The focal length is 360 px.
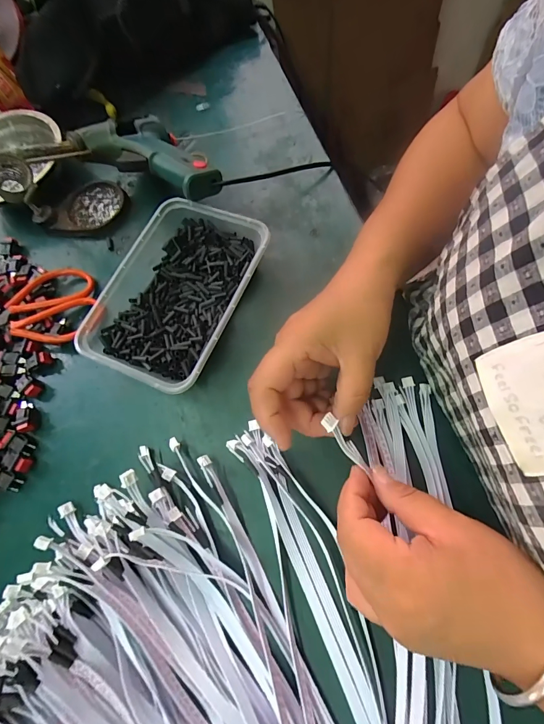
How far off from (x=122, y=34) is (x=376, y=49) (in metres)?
0.58

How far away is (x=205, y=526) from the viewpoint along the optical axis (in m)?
0.28

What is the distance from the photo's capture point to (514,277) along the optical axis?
0.16 metres

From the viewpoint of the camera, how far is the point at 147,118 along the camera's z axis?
0.36 m

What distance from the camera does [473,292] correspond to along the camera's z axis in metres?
0.18

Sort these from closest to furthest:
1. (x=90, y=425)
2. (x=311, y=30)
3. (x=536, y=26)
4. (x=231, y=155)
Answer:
1. (x=536, y=26)
2. (x=90, y=425)
3. (x=231, y=155)
4. (x=311, y=30)

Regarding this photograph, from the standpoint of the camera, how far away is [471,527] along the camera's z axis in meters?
0.19

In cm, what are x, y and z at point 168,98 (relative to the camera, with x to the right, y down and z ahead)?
(-12.6, -32.2, 42.3)

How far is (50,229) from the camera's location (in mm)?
380

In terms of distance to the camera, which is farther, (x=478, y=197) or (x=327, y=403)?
(x=327, y=403)

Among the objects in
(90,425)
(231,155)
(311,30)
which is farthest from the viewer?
(311,30)

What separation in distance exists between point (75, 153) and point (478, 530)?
436mm

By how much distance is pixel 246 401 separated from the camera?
30.1 centimetres

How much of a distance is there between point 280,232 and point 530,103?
217 mm

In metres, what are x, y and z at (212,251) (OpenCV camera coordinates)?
(-0.055, -0.105, 0.334)

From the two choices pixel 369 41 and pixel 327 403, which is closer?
pixel 327 403

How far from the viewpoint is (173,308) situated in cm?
32.9

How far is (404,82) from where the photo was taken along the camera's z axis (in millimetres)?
794

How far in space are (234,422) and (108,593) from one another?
0.13 metres

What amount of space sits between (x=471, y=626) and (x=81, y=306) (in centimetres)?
37.4

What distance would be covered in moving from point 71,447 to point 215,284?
0.18 meters

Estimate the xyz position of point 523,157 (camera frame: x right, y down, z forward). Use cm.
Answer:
(12.3, -10.0, 16.1)

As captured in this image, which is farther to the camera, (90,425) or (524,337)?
(90,425)
